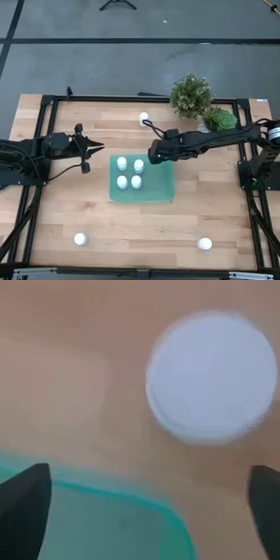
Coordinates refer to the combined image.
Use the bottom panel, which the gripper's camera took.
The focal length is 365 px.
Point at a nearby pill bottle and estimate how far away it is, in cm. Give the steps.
Location: (210, 377)
Opposite edges: (145, 377), (278, 377)
Size in pixels = 278 - 145 = 133 px
Real size: about 3.8 cm
Distance = focal length * real size / size in pixels = 365 * 3.8 / 133 = 10.4 cm
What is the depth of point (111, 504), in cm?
17.5
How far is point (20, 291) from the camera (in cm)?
18.4
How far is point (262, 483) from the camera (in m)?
0.10
